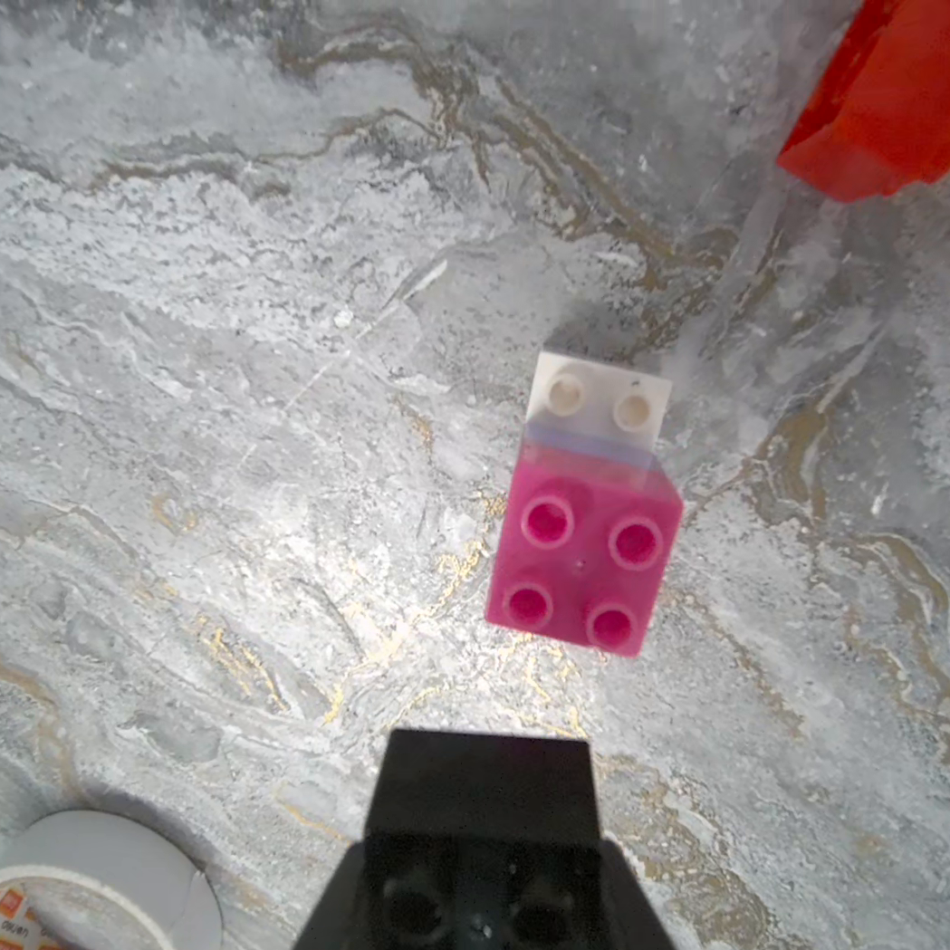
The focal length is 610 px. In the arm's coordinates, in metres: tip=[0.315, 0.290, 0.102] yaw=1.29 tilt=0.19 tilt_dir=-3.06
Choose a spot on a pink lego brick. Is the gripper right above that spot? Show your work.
Pink lego brick: pixel (595, 514)
Spot straight below the gripper: (491, 878)
Gap right in the image ≈ 0.017 m
Gap up in the image ≈ 0.046 m
Image right, in the arm's axes = (cos(yaw), sin(yaw)) = (cos(1.29), sin(1.29)) = (0.277, 0.961)
Image up, in the arm's axes = (-sin(yaw), cos(yaw)) = (-0.961, 0.277)
Move = gap right × image right + gap up × image up = 0.017 × (0.277, 0.961) + 0.046 × (-0.961, 0.277) = (-0.039, 0.029) m
Target = tip + move = (0.315, 0.290) + (-0.039, 0.029) = (0.276, 0.319) m
Length of the move = √((-0.039)² + 0.029²) = 0.049 m
Lined up (within 0.02 m)? 0.049 ≥ 0.02, so no
